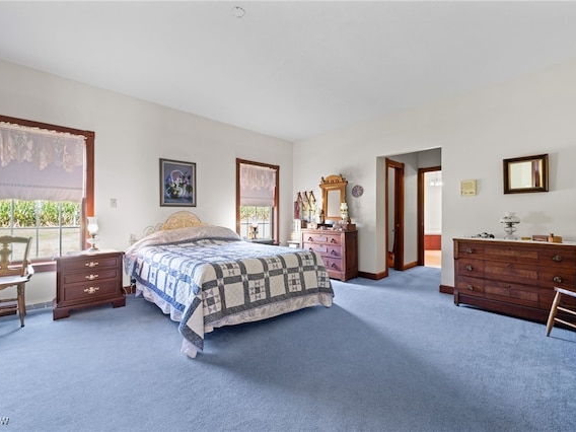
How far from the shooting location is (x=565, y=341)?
2.73 meters

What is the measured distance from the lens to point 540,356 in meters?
2.44

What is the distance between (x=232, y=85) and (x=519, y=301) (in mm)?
4379

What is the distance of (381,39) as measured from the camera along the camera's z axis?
287 centimetres

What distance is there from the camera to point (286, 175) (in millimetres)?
6566

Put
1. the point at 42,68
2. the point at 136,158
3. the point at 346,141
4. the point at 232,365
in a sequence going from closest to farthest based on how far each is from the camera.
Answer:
the point at 232,365 < the point at 42,68 < the point at 136,158 < the point at 346,141

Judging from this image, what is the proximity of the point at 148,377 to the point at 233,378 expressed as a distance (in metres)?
0.61

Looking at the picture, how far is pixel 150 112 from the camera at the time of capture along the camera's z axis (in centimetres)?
436

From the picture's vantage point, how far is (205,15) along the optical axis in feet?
8.06

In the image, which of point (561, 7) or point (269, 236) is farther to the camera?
point (269, 236)

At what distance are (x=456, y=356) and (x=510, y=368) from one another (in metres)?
0.35

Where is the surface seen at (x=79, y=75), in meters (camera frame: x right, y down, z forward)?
(-2.68, -1.80, 3.51)

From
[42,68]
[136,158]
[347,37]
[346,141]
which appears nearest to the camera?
[347,37]

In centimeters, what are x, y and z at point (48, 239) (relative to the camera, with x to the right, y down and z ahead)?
(-314, 31, 355)

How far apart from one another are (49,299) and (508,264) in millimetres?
5640

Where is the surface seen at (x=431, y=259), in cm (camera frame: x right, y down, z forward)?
(375, 114, 758)

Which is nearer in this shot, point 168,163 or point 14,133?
point 14,133

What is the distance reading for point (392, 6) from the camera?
2.42 m

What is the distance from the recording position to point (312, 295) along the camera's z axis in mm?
3474

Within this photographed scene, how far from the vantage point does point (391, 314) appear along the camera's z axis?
3.40 metres

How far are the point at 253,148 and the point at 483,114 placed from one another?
3.91 m

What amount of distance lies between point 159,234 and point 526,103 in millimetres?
5198

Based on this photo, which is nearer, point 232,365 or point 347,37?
point 232,365
